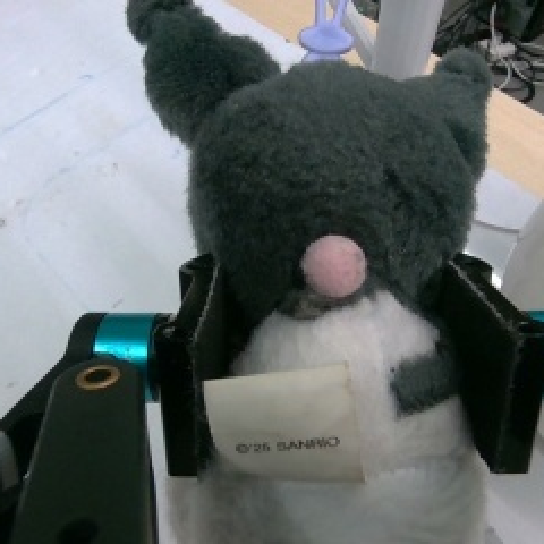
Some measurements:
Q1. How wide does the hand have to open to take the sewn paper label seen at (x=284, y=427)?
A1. 20 mm.

